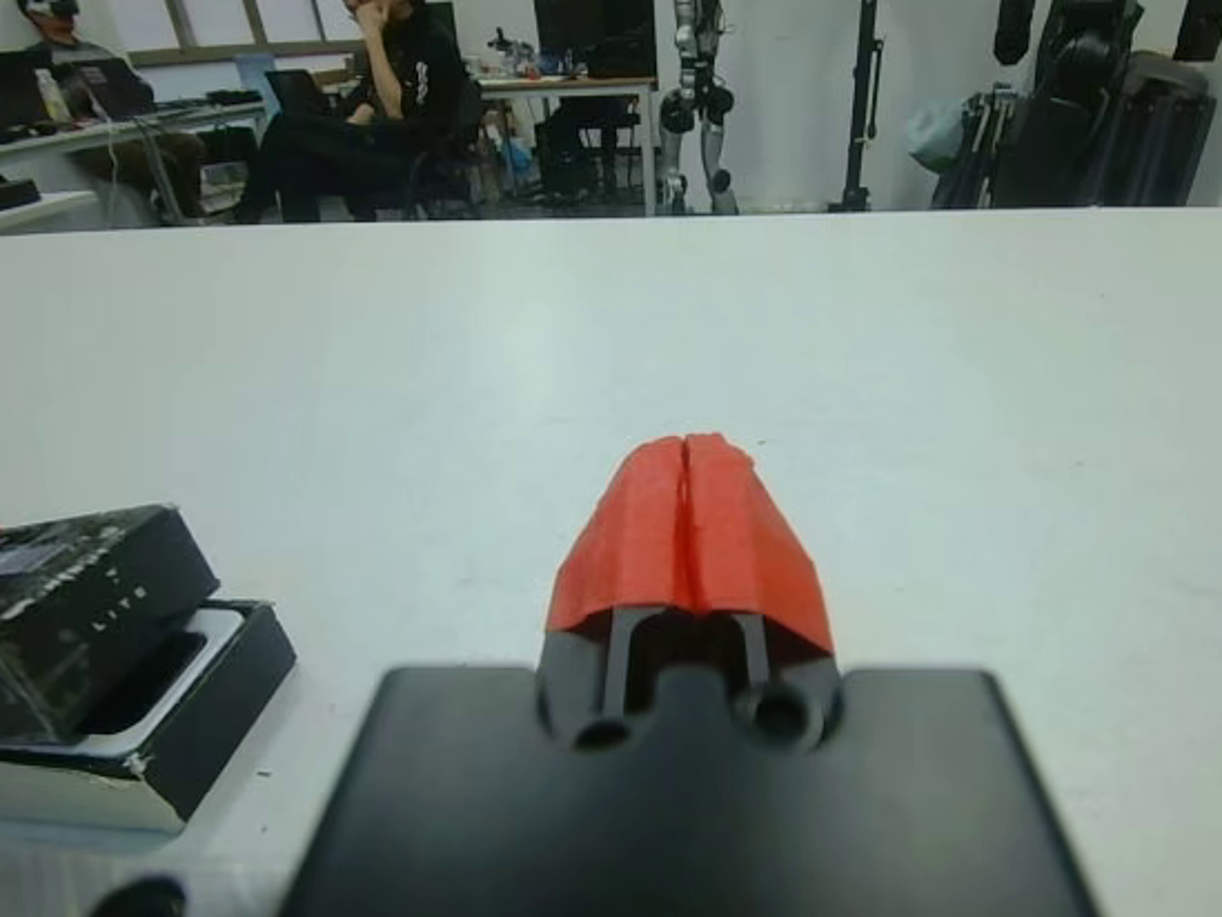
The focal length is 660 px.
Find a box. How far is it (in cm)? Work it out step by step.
Location: (165, 733)
Opposite edges: (105, 701), (177, 831)
Span in the image = √((177 - 105)² + (831 - 701)²) = 149 px
Actual span ≈ 3.1 cm
Depth = focal length × actual span / span in the image = 660 × 3.1 / 149 = 13.7 cm
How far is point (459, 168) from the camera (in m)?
2.469
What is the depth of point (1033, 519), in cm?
21.2
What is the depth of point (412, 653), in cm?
17.4
